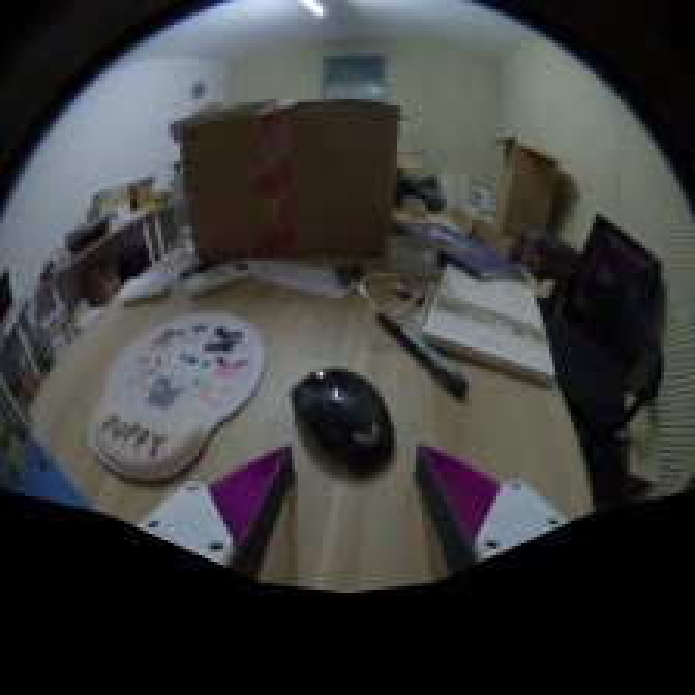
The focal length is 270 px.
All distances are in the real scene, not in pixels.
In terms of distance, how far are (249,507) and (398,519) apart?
12.0cm

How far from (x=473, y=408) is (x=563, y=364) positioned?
0.719m

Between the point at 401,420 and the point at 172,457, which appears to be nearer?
the point at 172,457

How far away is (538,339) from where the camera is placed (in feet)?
0.980

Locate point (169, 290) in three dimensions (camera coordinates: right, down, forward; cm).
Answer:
(-34.4, -10.9, 43.1)

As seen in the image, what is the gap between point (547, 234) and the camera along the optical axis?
123.1 cm

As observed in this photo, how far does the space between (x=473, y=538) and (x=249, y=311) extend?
14.31 inches

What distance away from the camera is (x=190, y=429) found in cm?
19.5

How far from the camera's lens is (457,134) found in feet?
7.877

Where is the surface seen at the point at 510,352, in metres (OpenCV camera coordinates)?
(0.191, 0.006, 0.279)

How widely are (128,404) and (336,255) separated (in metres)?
0.439

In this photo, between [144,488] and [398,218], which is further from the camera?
[398,218]

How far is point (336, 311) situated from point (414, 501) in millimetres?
256

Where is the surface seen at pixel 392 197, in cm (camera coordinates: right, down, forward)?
(8.1, -27.2, 43.6)

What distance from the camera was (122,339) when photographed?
0.315m

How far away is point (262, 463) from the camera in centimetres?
12.9

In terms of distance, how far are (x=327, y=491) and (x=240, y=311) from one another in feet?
0.909

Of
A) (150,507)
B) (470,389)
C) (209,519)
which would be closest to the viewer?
(209,519)

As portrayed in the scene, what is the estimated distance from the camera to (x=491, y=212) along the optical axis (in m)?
2.646

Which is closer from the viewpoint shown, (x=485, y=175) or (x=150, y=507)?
(x=150, y=507)

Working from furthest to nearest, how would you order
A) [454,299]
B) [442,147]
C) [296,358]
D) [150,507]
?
[442,147], [454,299], [296,358], [150,507]

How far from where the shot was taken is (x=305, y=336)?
319 millimetres

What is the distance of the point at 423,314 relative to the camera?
0.342 m
